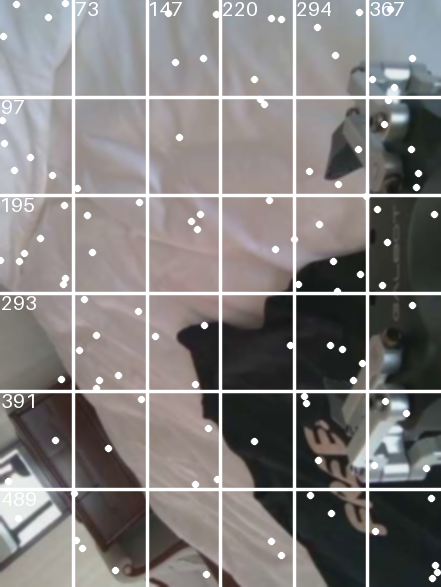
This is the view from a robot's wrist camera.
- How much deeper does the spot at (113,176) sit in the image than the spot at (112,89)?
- 7.2 centimeters.
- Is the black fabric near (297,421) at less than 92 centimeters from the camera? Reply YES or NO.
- YES.
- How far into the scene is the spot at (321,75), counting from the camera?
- 25.9 centimeters.
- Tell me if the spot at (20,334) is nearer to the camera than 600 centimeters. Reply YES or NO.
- YES.
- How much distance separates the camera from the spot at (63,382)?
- 298.3 centimeters.
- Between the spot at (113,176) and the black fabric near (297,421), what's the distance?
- 36.4 centimeters.
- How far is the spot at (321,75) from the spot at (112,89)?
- 25.4 centimeters.
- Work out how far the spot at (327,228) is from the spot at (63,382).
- 299.1 centimeters.
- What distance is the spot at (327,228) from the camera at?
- 32.3 centimeters.
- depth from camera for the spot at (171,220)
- 45.6 centimeters.
